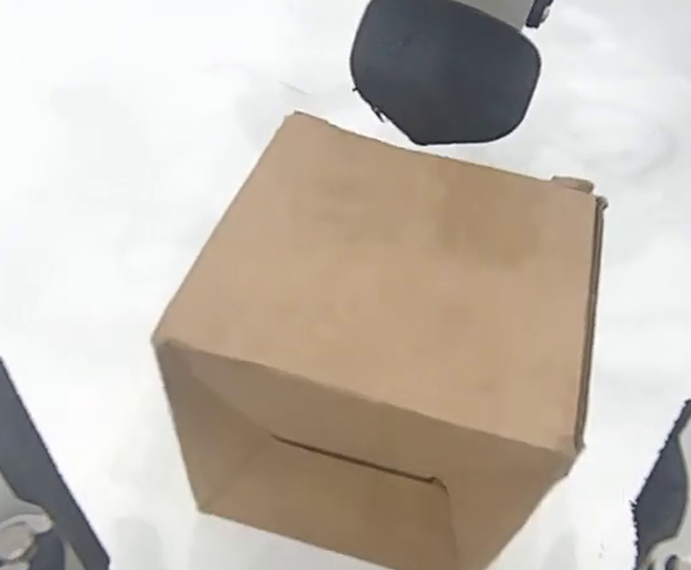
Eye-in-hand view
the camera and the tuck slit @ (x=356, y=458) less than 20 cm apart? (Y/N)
Y
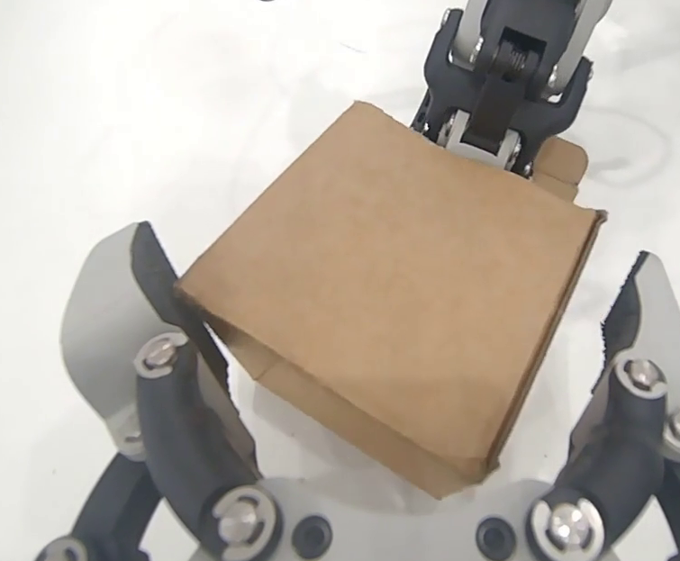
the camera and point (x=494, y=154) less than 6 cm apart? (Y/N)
N
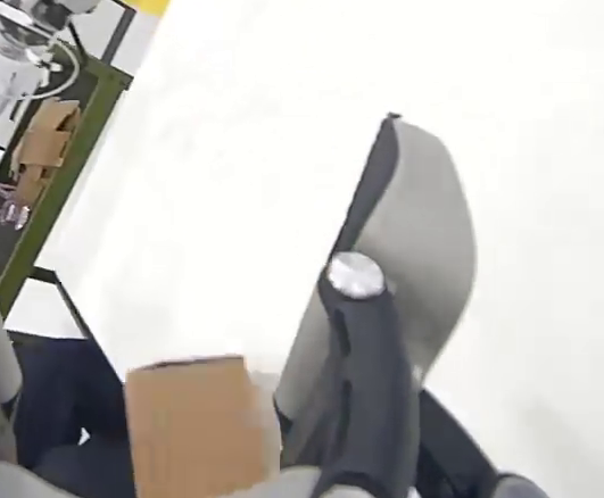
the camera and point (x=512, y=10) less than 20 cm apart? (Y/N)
N
